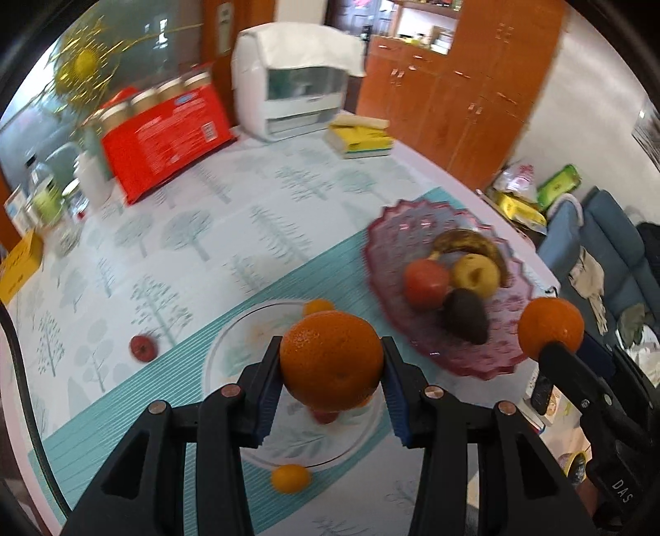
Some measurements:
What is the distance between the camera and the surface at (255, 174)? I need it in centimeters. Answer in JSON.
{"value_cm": 44.5}

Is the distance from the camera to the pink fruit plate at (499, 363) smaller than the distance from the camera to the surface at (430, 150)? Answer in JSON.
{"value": true}

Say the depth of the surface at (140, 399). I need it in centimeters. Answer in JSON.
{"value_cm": 20.8}

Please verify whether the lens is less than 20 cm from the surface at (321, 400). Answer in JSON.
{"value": true}

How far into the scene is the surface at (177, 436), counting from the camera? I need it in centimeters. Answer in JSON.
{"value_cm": 6.0}

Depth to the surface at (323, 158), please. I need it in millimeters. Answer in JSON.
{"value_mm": 506}

